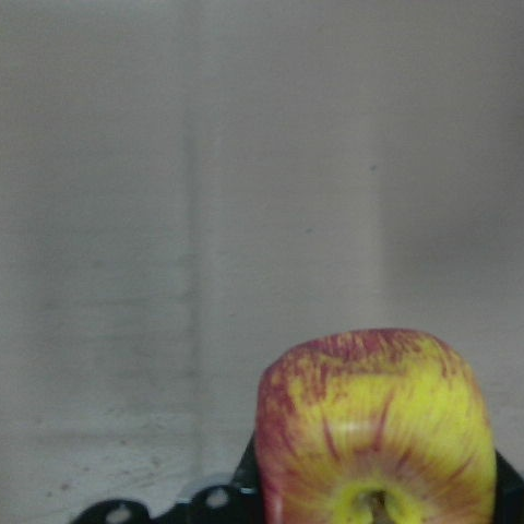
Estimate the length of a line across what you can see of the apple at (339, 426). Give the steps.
Real size ≈ 6.0 cm
Endpoints: (255, 426), (489, 426)
Size in pixels = 489 − 255 = 234 px
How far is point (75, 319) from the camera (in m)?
0.275
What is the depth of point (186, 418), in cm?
28.0
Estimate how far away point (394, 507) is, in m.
0.122
